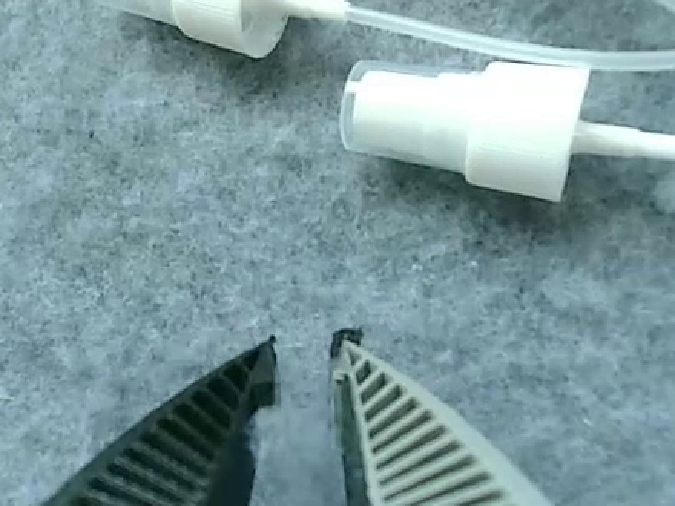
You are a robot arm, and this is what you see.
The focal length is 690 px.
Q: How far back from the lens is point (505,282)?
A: 0.133 m
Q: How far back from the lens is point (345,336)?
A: 0.138 m
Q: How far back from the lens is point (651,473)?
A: 0.125 m
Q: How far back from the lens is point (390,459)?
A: 0.093 m
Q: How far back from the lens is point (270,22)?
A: 0.141 m
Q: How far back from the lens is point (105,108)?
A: 0.156 m
